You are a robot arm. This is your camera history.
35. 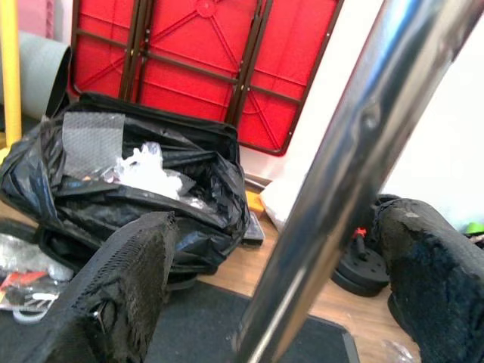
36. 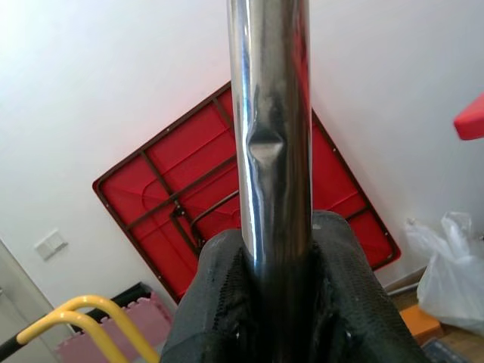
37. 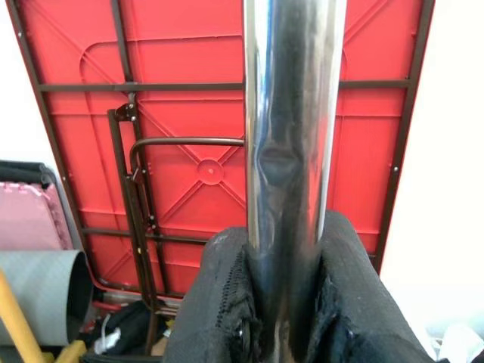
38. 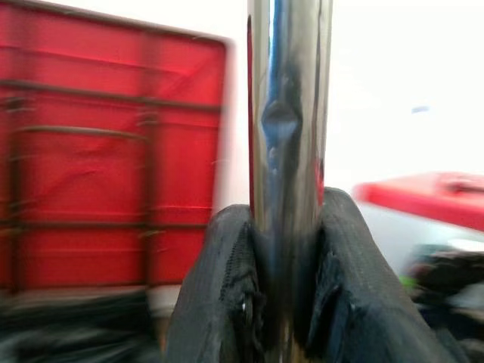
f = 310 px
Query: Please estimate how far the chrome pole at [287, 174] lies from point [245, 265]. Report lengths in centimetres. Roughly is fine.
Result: 2 centimeters
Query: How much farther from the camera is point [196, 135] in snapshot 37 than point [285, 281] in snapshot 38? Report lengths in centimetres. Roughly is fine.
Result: 67 centimeters
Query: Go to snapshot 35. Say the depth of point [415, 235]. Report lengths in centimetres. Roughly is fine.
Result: 8 centimeters
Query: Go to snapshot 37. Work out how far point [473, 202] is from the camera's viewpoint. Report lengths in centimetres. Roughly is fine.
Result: 76 centimeters
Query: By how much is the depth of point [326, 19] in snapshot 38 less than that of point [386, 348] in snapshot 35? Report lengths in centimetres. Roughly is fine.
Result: 70 centimeters
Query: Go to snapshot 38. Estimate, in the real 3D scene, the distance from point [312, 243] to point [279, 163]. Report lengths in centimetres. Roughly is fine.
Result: 2 centimeters
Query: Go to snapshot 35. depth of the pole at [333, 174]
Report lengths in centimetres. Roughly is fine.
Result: 11 centimeters
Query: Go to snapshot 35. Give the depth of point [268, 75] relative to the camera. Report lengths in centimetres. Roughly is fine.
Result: 112 centimeters
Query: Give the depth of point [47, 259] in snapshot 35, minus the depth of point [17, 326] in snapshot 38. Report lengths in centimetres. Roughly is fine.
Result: -13 centimeters
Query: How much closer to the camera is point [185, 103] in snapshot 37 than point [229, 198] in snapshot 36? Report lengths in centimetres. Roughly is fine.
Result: 40 centimeters
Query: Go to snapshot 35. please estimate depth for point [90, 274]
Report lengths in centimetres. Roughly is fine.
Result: 7 centimeters
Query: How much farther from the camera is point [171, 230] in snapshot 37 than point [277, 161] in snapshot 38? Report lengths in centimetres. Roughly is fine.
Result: 81 centimeters
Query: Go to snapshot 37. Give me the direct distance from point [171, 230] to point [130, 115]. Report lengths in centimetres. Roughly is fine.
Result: 34 centimeters
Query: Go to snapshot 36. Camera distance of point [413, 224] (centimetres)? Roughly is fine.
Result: 111 centimeters
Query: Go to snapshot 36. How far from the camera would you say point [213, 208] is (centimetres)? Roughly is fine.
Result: 113 centimeters
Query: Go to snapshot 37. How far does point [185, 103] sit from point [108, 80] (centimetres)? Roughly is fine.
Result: 19 centimeters
